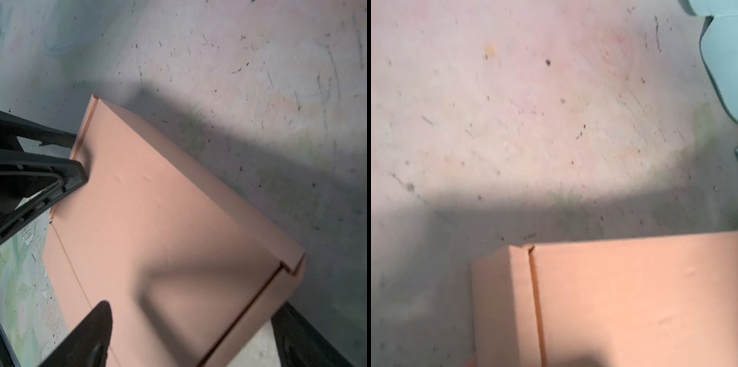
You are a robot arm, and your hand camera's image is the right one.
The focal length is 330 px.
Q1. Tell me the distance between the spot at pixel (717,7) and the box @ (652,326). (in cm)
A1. 30.2 centimeters

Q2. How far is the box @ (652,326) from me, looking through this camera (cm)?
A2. 10.7 centimeters

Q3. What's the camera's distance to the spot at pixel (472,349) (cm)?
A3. 11.6 centimeters

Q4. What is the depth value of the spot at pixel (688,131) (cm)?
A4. 23.5 centimeters

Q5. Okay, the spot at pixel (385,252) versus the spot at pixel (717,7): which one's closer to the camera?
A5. The spot at pixel (385,252)

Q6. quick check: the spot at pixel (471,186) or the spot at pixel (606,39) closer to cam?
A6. The spot at pixel (471,186)

